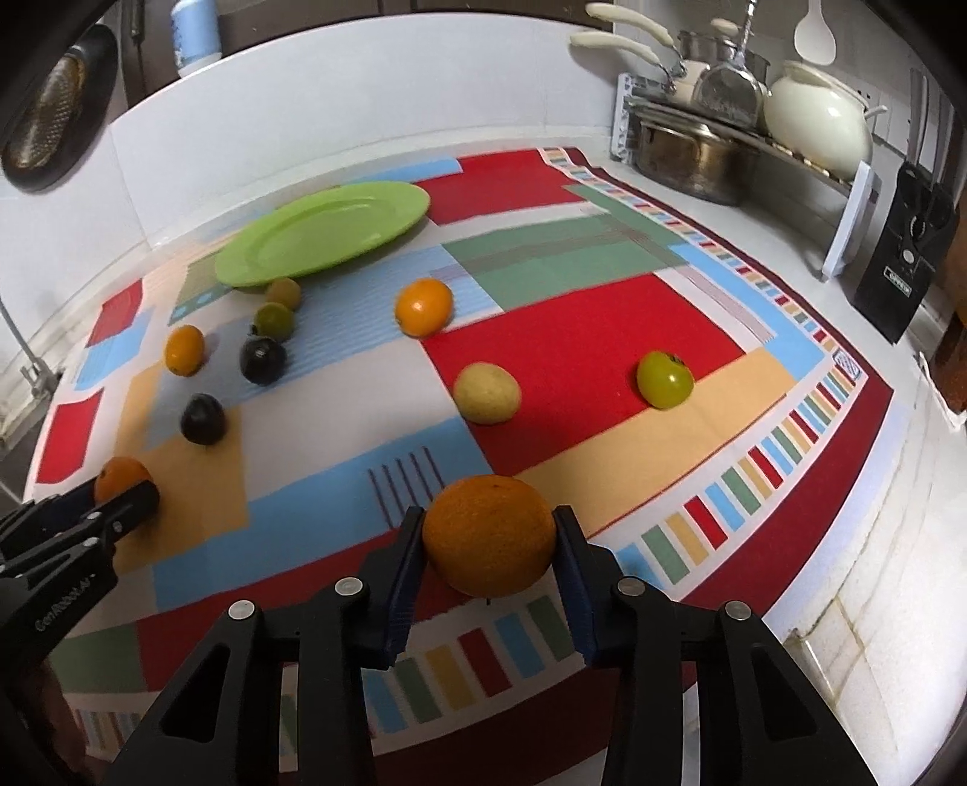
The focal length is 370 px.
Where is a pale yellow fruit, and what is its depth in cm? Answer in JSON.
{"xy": [487, 392], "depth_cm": 15.8}
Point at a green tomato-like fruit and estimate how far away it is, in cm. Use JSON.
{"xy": [665, 380], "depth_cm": 16.1}
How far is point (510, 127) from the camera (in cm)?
42.1
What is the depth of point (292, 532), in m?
0.14
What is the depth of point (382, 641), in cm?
6.2
